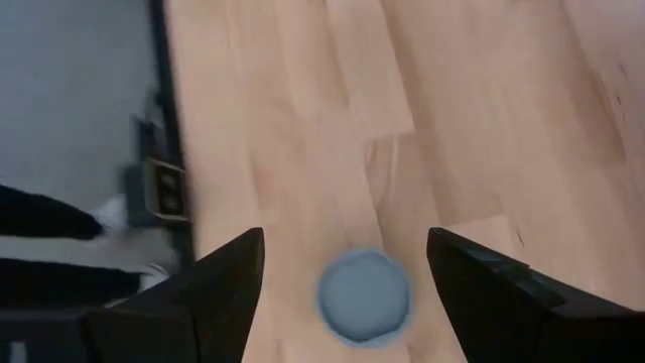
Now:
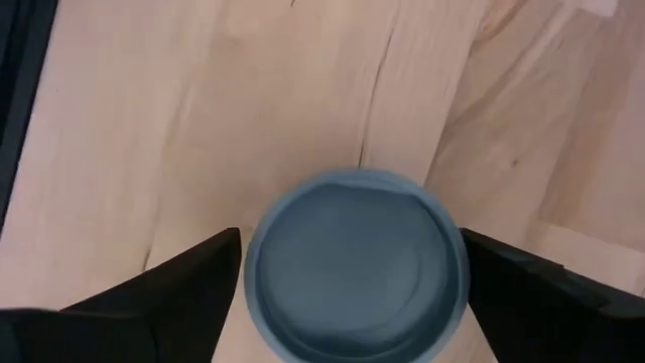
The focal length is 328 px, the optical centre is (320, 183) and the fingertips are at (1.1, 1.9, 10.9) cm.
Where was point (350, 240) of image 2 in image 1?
[358, 281]
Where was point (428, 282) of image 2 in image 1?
[399, 296]
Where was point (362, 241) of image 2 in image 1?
[363, 279]
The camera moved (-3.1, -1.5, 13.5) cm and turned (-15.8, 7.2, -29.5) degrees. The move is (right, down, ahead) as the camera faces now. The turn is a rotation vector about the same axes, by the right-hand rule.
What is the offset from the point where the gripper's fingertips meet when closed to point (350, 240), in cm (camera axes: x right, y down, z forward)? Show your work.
Same point in image 1: (358, 281)
Lens distortion: small
Without the rotation = (358, 281) rotated by (15.8, -7.2, 29.5) degrees = (289, 187)
Disparity in x = 289 - 350 = -61 px
Pixels from centre = 289 - 320 = -31 px
Depth = (focal length · move right - pixels from centre · move ahead) / disparity = (328 · (-3.1) - (-31) · 13.5) / (-61) = (-1016.8 - (-418.5)) / (-61) = -598.3 / (-61) = 9.8 cm
Right of the camera = (x - centre x) · depth / focal length = (350 - 320) · 9.8 / 328 = 0.9 cm
Down from the camera = (y - centre y) · depth / focal length = (240 - 183) · 9.8 / 328 = 1.7 cm
Offset = (right, down, depth) - fingertips = (0.9, 1.7, 9.8) - (1.1, 1.9, 10.9) = (-0.2, -0.2, -1.1) cm
Would the fingertips close on that exact spot? yes
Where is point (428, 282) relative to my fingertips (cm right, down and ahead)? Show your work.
Same point in image 1: (399, 296)
Lens distortion: small
Without the rotation = (399, 296) rotated by (15.8, -7.2, 29.5) degrees = (316, 216)
Disparity in x = 316 - 428 = -112 px
Pixels from centre = 316 - 320 = -4 px
Depth = (focal length · move right - pixels from centre · move ahead) / disparity = (328 · (-3.1) - (-4) · 13.5) / (-112) = (-1016.8 - (-54)) / (-112) = -962.8 / (-112) = 8.6 cm
Right of the camera = (x - centre x) · depth / focal length = (428 - 320) · 8.6 / 328 = 2.8 cm
Down from the camera = (y - centre y) · depth / focal length = (282 - 183) · 8.6 / 328 = 2.6 cm
Offset = (right, down, depth) - fingertips = (2.8, 2.6, 8.6) - (1.1, 1.9, 10.9) = (1.7, 0.7, -2.3) cm
Would the fingertips close on that exact spot? yes
